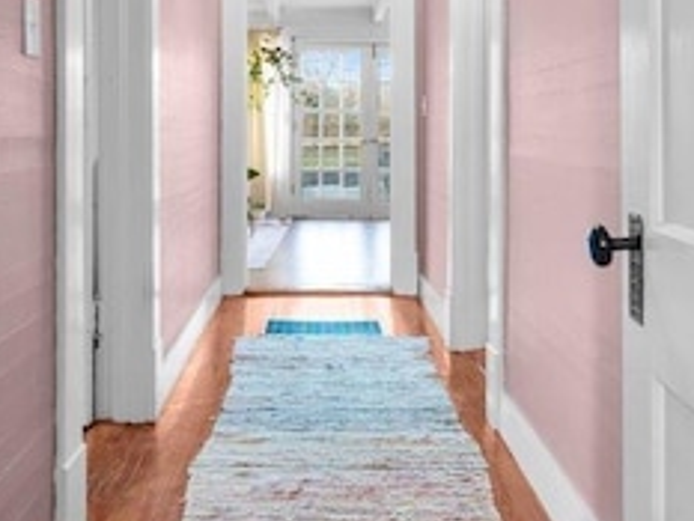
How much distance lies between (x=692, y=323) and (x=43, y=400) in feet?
4.67

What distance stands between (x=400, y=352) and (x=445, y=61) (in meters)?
1.33

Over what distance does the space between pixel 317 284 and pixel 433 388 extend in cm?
243

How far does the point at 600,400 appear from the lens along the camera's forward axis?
222 cm

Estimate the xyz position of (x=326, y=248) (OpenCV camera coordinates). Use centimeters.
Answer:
(-17, -11, 837)

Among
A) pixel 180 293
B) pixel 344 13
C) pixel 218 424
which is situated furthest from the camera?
pixel 344 13

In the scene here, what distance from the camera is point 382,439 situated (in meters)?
3.22

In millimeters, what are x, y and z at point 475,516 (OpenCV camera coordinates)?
(312, 618, 2629)

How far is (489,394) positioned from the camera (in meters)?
3.39

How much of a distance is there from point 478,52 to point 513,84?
1.13 m

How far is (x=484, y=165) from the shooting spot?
169 inches

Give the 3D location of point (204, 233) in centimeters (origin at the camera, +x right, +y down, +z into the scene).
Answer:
(-69, -14, 492)

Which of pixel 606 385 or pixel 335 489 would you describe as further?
pixel 335 489

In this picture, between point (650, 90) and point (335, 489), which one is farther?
point (335, 489)

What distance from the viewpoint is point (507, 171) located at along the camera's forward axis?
320cm

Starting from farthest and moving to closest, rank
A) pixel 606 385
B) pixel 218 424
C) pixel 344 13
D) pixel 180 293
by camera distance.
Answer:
pixel 344 13, pixel 180 293, pixel 218 424, pixel 606 385

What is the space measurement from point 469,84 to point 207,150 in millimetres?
1441

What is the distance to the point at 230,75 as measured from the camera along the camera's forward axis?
534 centimetres

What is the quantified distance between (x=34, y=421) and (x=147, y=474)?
93 centimetres

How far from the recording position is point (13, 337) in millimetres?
1874

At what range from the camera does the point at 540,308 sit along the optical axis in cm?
281

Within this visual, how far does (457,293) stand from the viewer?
443cm

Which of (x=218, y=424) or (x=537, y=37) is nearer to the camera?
(x=537, y=37)
